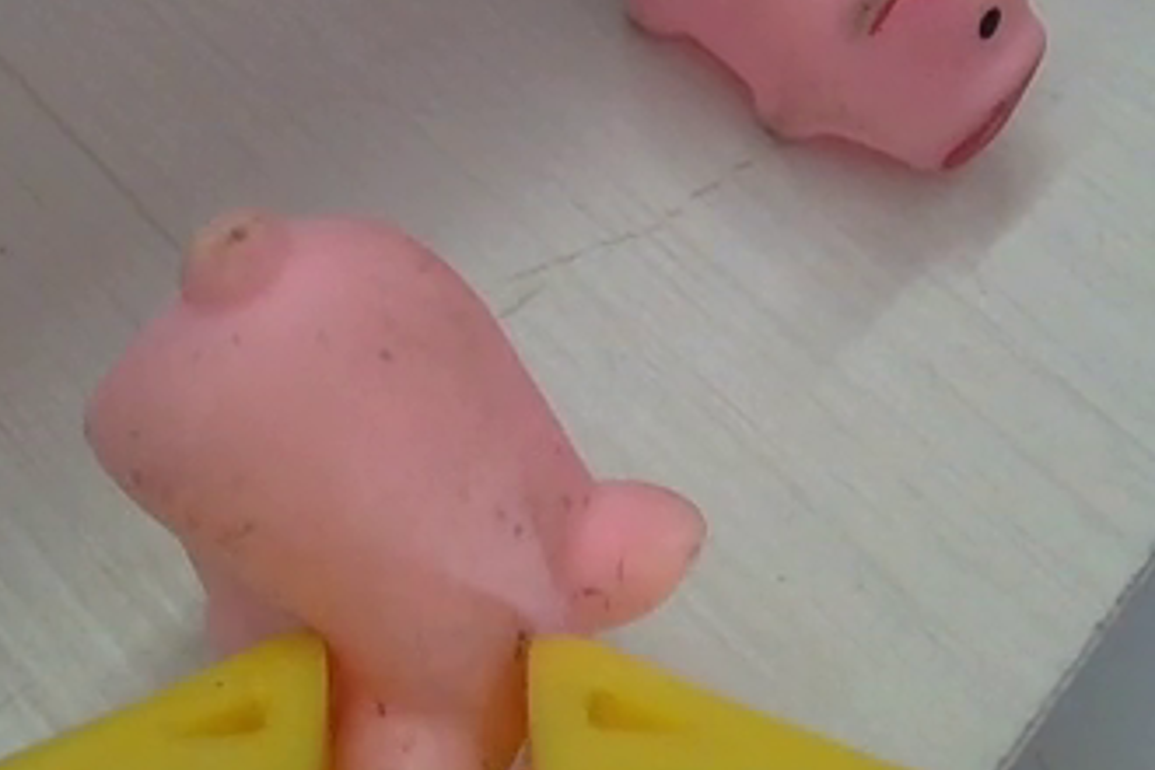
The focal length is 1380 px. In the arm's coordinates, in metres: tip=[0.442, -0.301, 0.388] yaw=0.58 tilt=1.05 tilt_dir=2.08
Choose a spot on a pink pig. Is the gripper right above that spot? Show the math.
Pink pig: at (330, 425)
Going straight down, the gripper lands at: (430, 717)
Offset right in the picture ≈ -0.008 m
Offset up in the picture ≈ 0.013 m
Picture right, in the arm's axes = (cos(yaw), sin(yaw)) = (cos(0.58), sin(0.58)) = (0.836, 0.548)
Picture up, in the arm's axes = (-sin(yaw), cos(yaw)) = (-0.548, 0.836)
Move = offset right * picture right + offset up * picture up = -0.008 * (0.836, 0.548) + 0.013 * (-0.548, 0.836) = (-0.014, 0.006) m
Goal = tip + move = (0.442, -0.301) + (-0.014, 0.006) = (0.428, -0.295) m
Distance to move = sqrt((-0.014)^2 + 0.006^2) = 0.015 m
Lined up (within 0.02 m)? 0.015 < 0.02, so yes
